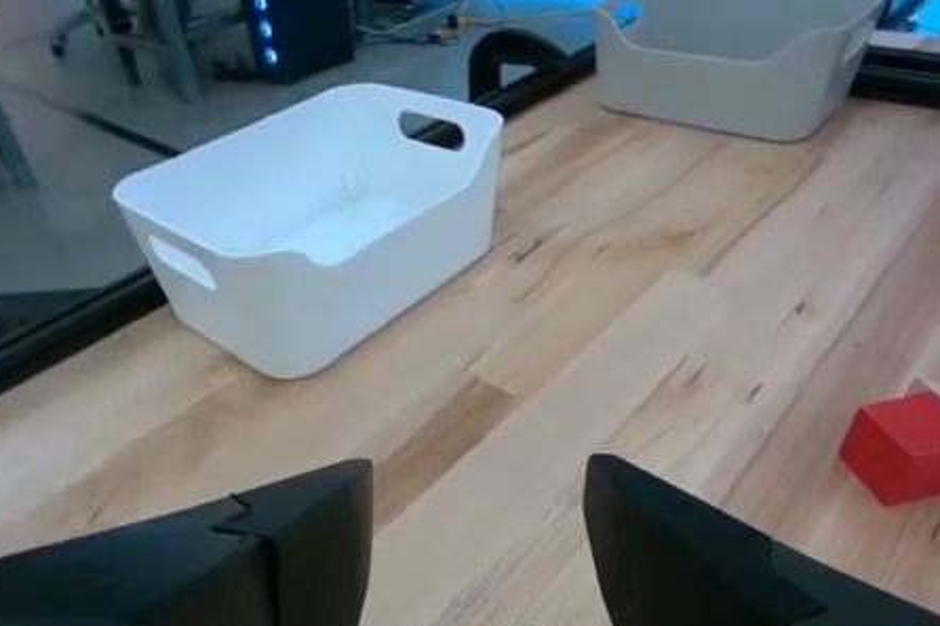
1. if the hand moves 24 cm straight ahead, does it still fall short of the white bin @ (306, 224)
yep
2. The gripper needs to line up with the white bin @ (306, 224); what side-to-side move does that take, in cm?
left 8.7
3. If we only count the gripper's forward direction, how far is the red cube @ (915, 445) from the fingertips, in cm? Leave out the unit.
13.4
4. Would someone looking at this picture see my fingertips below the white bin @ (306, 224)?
yep
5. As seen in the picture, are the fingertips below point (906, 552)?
nope
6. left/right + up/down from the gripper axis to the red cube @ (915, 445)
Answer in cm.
right 17.8 and down 5.8
